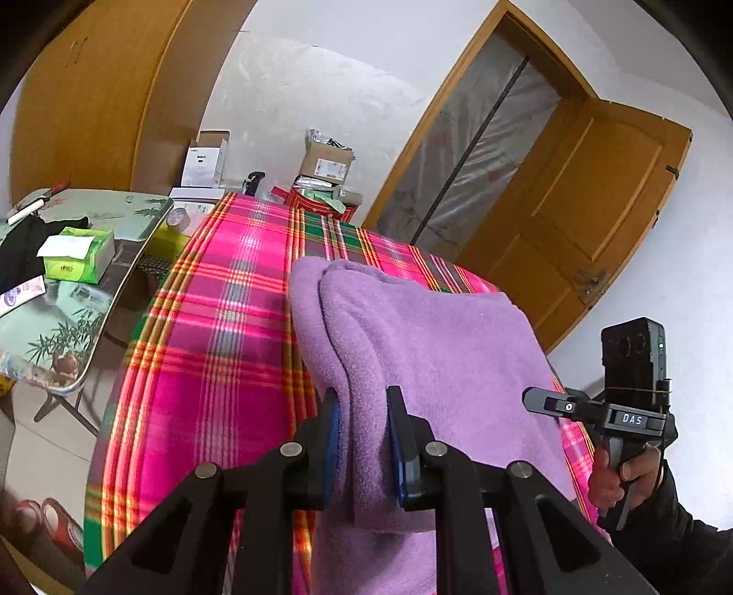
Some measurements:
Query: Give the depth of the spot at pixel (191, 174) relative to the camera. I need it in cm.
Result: 92.1 cm
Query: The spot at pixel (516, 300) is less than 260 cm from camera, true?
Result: yes
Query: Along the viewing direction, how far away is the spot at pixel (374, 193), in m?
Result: 1.296 m
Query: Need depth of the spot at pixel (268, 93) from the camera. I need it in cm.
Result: 87.3 cm
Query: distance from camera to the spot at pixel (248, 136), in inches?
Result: 39.1 in
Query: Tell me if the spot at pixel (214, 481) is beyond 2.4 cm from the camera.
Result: yes
